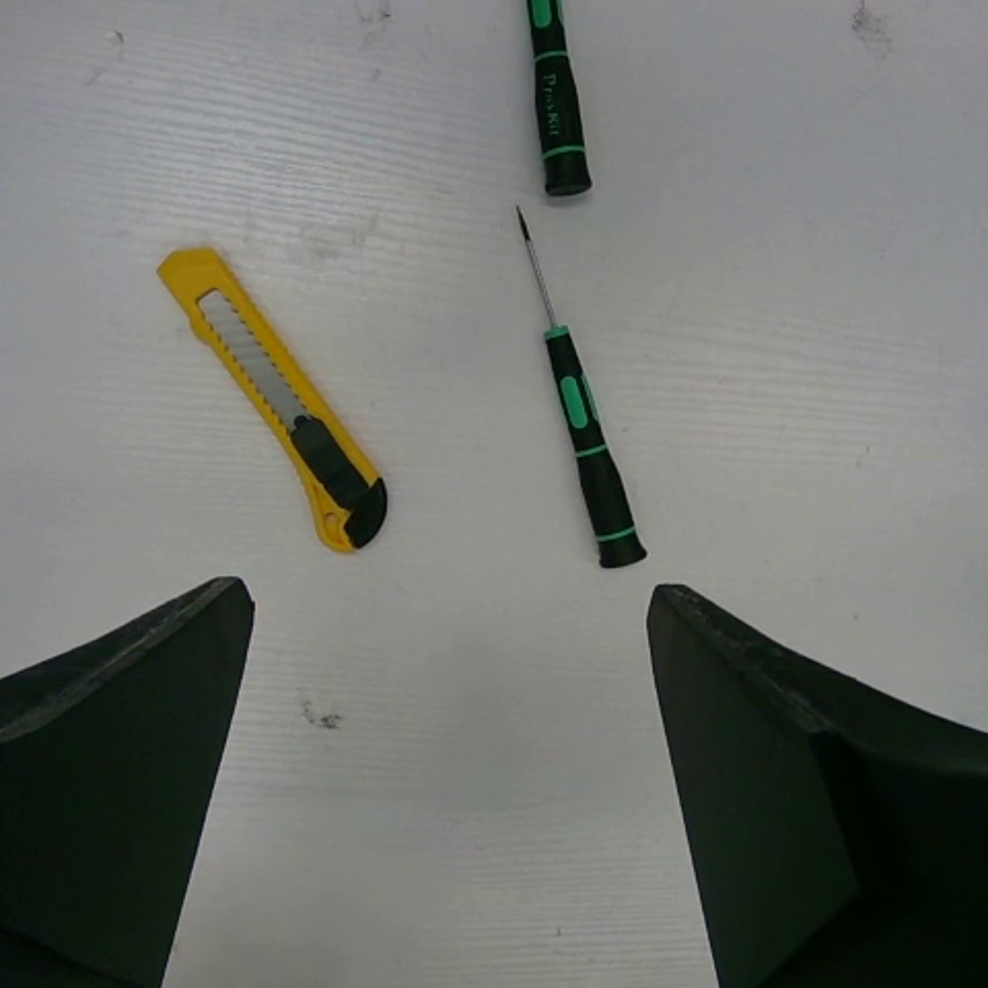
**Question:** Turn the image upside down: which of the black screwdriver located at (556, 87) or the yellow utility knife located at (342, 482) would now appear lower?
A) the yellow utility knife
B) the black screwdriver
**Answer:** B

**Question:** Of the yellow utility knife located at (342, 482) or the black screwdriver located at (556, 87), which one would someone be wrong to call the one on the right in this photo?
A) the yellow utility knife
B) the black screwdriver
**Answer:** A

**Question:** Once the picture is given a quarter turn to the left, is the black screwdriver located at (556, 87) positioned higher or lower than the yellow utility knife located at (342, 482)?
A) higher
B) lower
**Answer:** A

